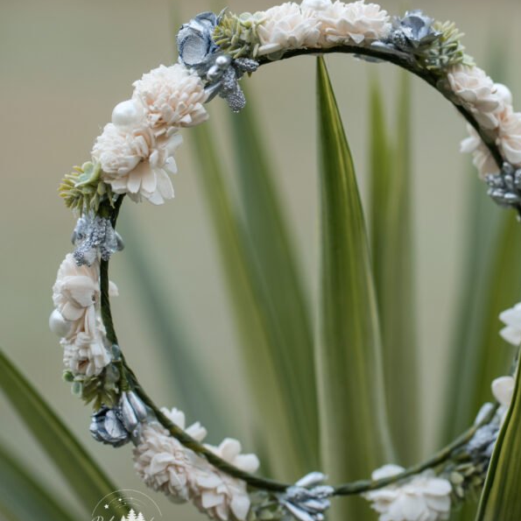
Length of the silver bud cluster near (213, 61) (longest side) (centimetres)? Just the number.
3.9

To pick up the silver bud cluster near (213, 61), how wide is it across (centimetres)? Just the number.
2.3

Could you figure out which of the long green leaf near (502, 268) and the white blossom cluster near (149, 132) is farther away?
long green leaf

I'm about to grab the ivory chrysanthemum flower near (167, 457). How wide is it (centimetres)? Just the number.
3.5

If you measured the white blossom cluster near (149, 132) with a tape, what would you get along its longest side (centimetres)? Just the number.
5.3

